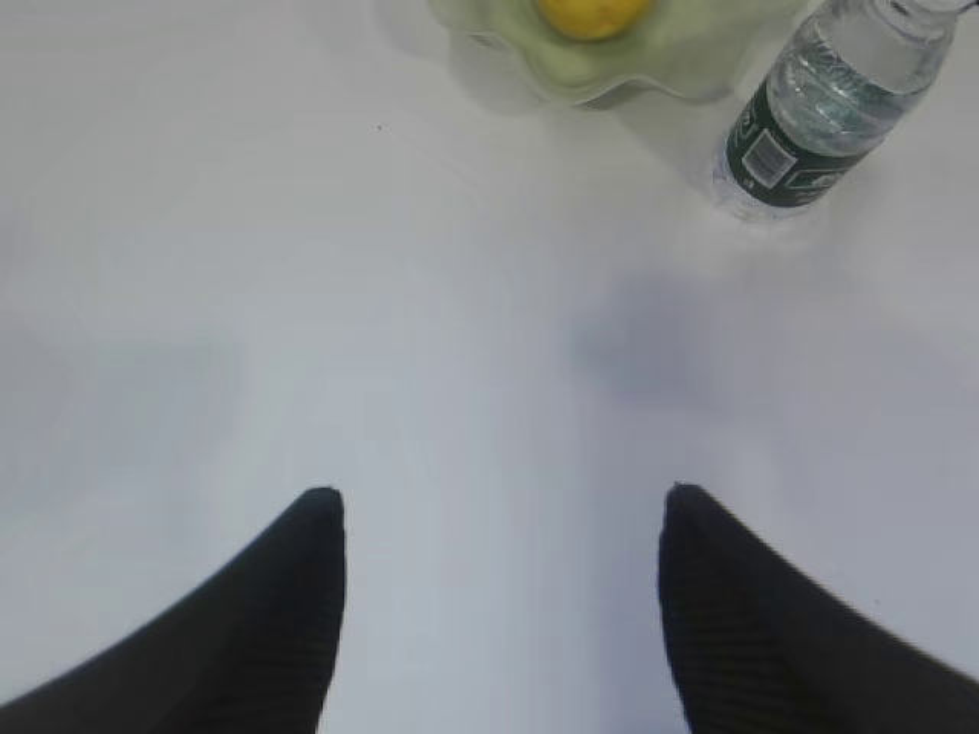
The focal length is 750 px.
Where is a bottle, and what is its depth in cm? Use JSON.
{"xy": [817, 109], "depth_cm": 31.9}
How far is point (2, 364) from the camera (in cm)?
38.2
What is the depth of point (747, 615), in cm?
8.5
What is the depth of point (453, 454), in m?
0.379
